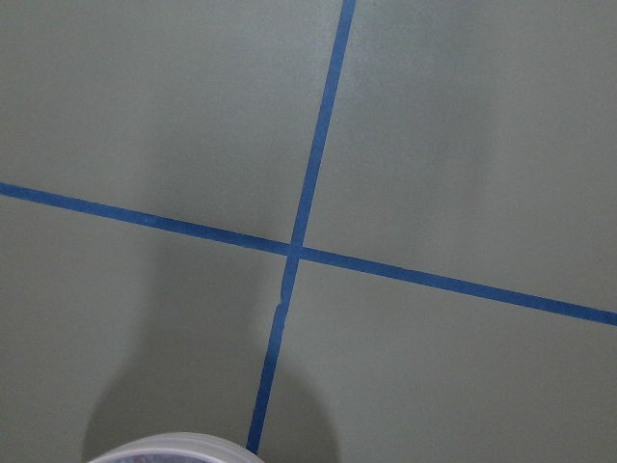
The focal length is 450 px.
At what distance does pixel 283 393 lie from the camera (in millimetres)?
358

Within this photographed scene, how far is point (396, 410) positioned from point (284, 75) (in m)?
0.285

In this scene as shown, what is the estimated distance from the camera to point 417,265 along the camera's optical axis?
360 mm

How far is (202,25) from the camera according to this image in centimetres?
36.5

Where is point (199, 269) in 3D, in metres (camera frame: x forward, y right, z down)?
(0.361, -0.090, 0.032)

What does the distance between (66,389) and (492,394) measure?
0.344 meters

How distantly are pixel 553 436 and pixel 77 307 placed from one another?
398mm

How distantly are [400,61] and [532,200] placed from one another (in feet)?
0.510

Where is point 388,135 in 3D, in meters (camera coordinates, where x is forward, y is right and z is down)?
(0.362, 0.064, -0.077)

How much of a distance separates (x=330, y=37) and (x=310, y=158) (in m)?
0.101

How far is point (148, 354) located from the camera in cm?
36.0

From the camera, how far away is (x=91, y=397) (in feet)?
1.179

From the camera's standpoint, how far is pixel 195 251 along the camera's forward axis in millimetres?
362

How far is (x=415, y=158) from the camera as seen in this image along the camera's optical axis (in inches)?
14.24

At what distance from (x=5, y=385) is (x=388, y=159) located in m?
0.361

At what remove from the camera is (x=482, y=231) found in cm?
36.0

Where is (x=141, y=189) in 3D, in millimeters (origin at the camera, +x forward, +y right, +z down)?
(363, -137, -33)

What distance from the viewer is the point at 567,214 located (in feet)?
1.182
